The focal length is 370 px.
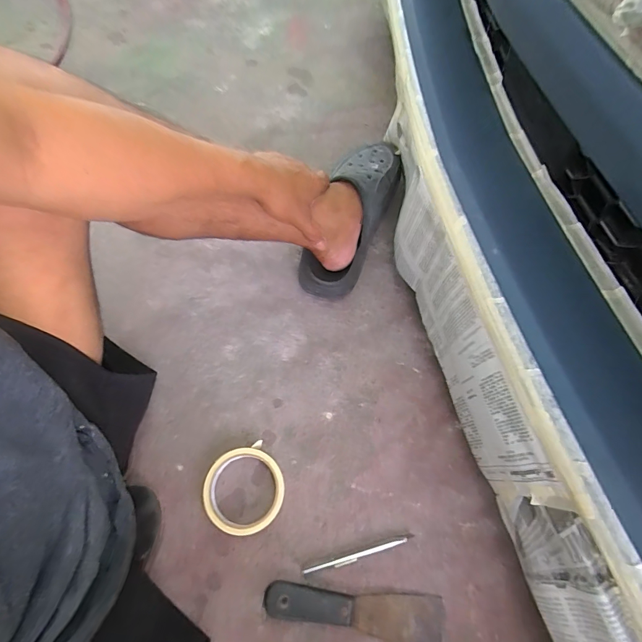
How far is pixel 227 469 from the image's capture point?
459 millimetres

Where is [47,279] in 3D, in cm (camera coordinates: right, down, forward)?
(-24.5, -3.7, 33.3)

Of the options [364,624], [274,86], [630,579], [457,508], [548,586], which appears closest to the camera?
[630,579]

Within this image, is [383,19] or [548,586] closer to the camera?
[548,586]

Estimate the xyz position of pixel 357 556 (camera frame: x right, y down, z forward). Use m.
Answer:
(0.041, 0.270, 0.427)

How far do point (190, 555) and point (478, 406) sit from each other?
36.5 centimetres

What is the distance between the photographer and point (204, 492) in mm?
441

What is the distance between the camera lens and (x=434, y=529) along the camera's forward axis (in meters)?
0.448

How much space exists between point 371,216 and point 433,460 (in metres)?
0.348

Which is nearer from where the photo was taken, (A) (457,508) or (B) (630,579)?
(B) (630,579)

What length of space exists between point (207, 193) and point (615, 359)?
39.9 centimetres

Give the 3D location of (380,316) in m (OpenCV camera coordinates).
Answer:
(0.088, -0.006, 0.552)

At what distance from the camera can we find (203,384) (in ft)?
1.669

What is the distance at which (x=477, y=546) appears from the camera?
0.441 meters

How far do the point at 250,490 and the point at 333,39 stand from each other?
888 millimetres

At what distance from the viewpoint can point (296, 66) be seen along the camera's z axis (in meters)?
0.779

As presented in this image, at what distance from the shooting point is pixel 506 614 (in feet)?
1.366

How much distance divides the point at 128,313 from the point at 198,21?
69.6 cm

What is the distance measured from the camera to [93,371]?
1.269 ft

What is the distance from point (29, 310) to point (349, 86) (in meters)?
0.694

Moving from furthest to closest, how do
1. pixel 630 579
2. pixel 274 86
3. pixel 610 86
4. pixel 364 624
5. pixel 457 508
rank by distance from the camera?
pixel 274 86 > pixel 457 508 > pixel 364 624 > pixel 630 579 > pixel 610 86

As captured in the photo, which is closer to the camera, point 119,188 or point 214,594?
point 119,188

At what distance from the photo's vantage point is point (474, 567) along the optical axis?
433mm
